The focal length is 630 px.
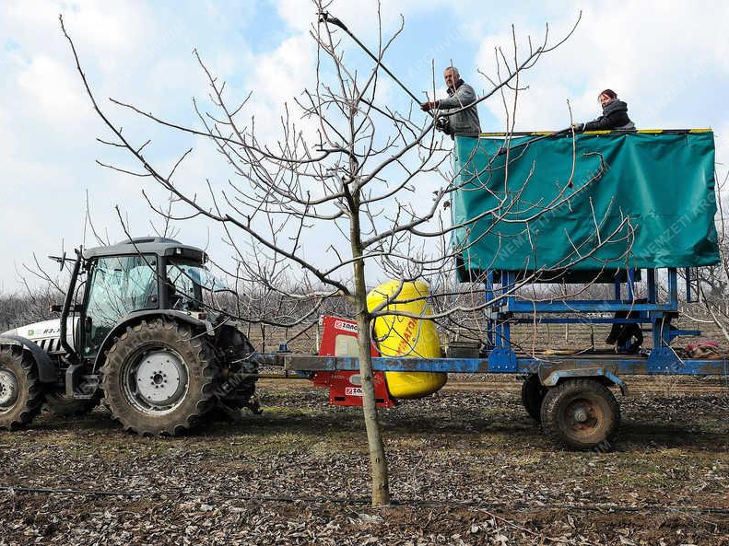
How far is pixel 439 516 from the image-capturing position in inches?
176

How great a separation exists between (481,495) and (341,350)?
2.96 meters

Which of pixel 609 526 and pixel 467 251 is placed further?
pixel 467 251

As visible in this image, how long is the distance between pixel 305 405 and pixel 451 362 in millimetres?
4085

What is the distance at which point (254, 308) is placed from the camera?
16.5 ft

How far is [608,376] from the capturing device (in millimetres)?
6584

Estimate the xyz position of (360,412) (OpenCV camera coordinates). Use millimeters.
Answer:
(-51, 2087, 9416)

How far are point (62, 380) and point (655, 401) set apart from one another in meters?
9.04

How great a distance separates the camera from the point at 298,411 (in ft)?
31.9

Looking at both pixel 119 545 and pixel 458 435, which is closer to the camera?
pixel 119 545

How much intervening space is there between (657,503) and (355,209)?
134 inches

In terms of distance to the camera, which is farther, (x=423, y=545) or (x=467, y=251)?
(x=467, y=251)

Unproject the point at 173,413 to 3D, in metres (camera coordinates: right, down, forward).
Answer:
(-2.29, 1.69, 7.68)

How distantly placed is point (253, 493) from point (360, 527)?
1.40 meters

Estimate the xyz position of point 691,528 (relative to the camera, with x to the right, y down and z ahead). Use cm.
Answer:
(226, 177, 427)

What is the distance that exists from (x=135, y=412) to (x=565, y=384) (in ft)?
16.6

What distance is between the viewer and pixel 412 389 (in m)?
7.52

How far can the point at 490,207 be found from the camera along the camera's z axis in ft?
21.7

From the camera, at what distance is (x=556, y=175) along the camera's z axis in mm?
6526

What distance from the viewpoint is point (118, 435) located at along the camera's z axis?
311 inches

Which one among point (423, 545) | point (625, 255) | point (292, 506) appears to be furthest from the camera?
point (625, 255)

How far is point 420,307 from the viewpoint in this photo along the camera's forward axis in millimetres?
7335

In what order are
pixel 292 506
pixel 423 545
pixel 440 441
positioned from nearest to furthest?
pixel 423 545
pixel 292 506
pixel 440 441
